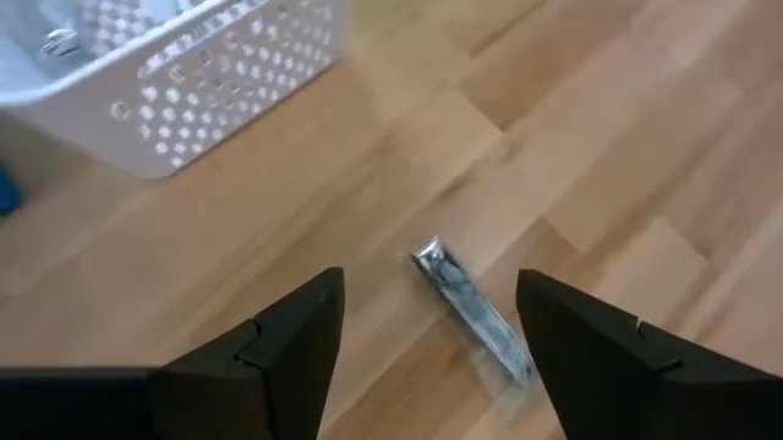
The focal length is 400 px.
Question: how far forward must the claw go to be level with the white perforated basket at [155, 102]
Measure in inches.
Answer: 1.9in.

Question: left or right of the gripper, the white perforated basket at [155, 102]?
Answer: Left.

Question: Identify whether the end effector should move up or down in the wrist image to point at the white perforated basket at [155, 102].
Answer: Up.

